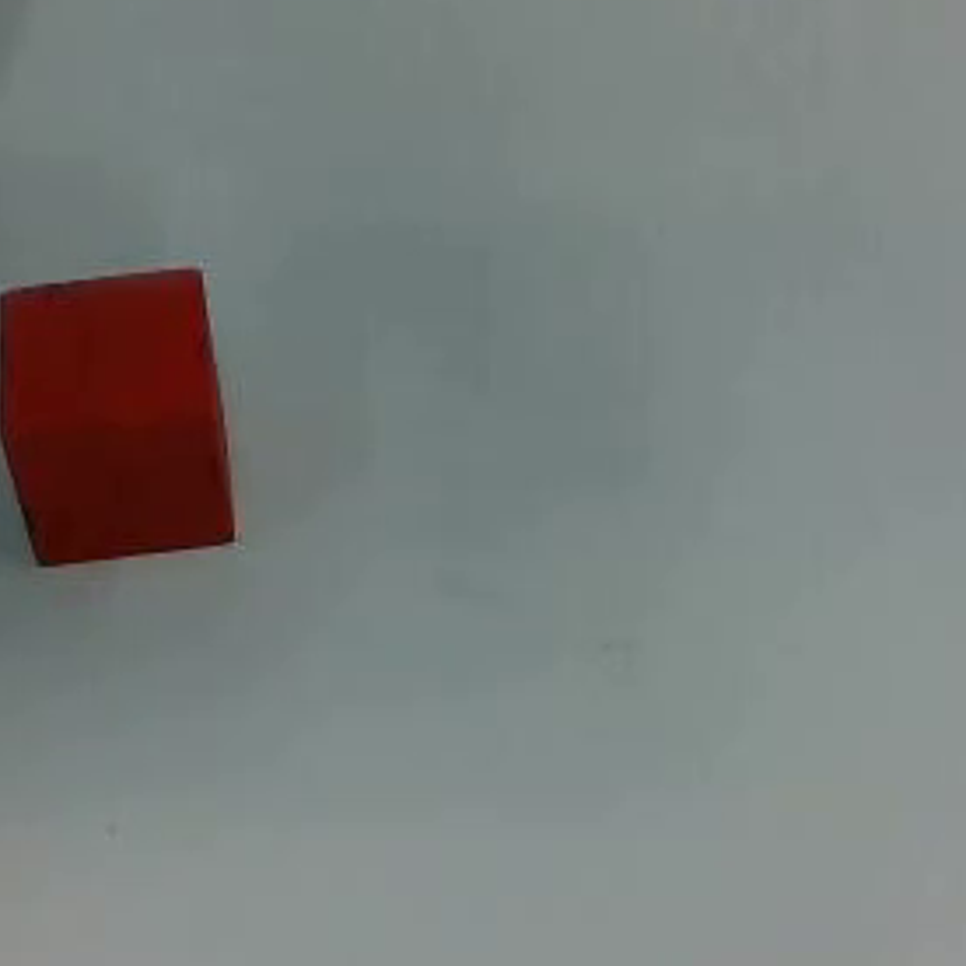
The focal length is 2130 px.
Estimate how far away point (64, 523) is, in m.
0.506
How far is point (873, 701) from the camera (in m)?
0.479
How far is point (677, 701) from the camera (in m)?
0.482
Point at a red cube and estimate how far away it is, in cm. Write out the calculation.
Position in the image: (110, 393)
Endpoints: (94, 283), (128, 554)
Apparent span = √((128 − 94)² + (554 − 283)²) = 273 px
Physical span ≈ 6.5 cm
Depth = focal length × physical span ÷ apparent span = 2130 × 6.5 ÷ 273 = 50.7 cm
